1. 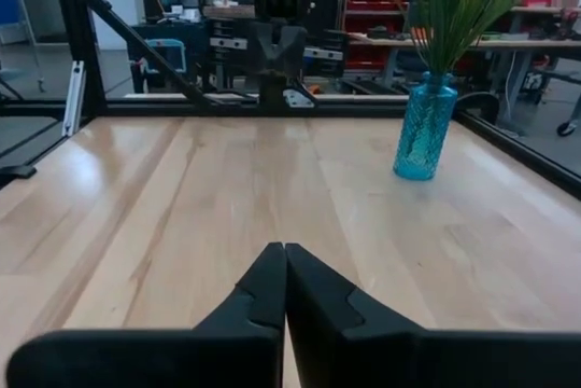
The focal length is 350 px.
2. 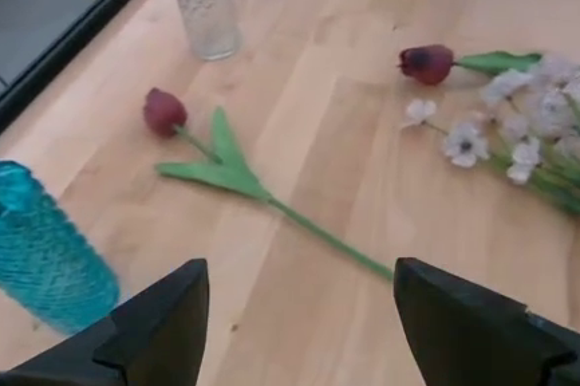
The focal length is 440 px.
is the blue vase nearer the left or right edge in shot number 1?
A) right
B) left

A

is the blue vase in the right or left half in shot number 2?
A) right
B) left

B

